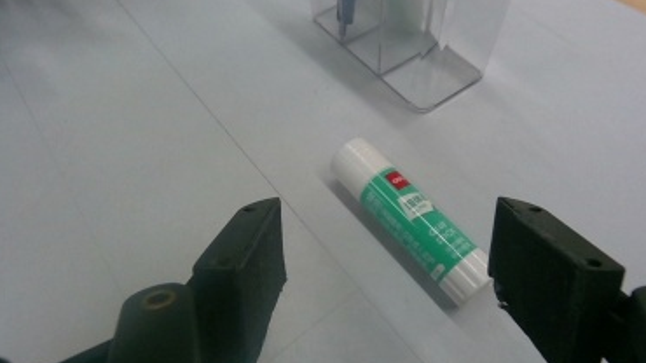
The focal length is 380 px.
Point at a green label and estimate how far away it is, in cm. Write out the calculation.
Location: (435, 243)
Opposite edges: (371, 179), (457, 264)
Apparent size = sqrt((457 - 371)^2 + (264 - 179)^2) = 121 px
True size: about 5.6 cm
Depth = focal length * true size / apparent size = 380 * 5.6 / 121 = 17.6 cm
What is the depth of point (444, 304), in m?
0.180
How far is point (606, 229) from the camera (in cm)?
19.7
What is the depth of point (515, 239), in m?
0.086
